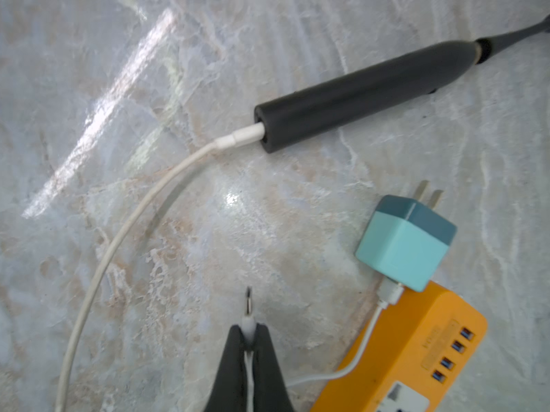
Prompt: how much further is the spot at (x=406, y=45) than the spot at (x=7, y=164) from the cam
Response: Depth difference is 5.2cm.

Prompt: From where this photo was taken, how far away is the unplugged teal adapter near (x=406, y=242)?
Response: About 14.4cm.

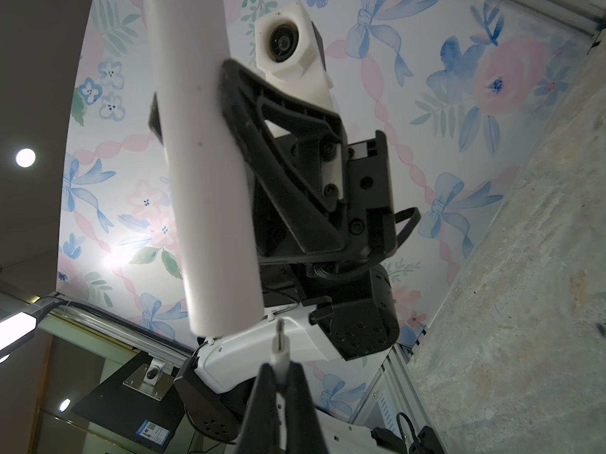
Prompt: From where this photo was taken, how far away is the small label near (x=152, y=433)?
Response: About 57.8cm.

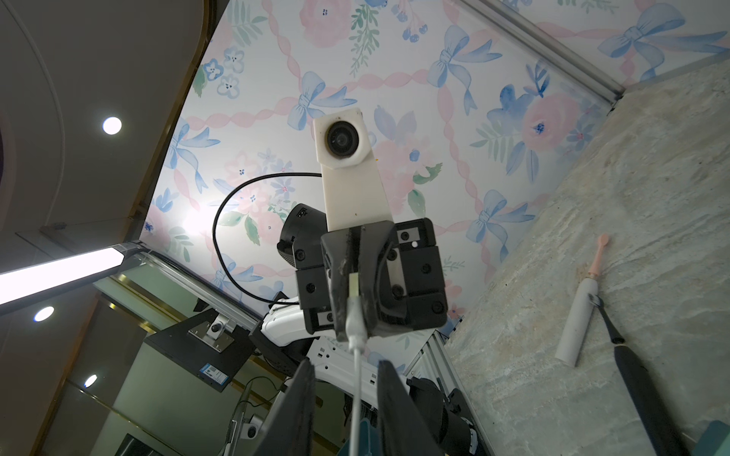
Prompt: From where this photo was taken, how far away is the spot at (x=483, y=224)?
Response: About 71.4cm.

